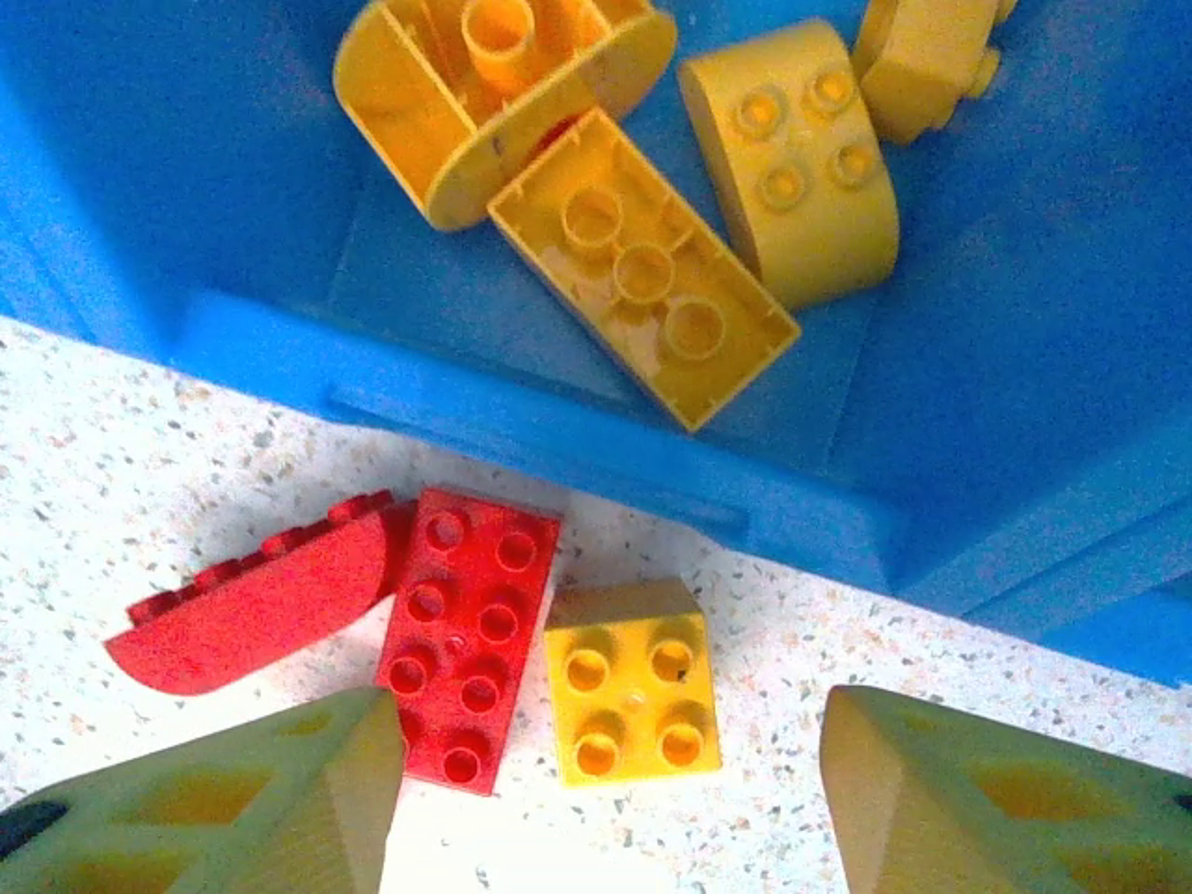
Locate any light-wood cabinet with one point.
not in view

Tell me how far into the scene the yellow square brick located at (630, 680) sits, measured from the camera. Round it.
about 6 inches

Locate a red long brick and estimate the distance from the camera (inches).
(466, 634), 6 inches

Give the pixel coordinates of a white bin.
no white bin in view

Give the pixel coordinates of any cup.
not in frame

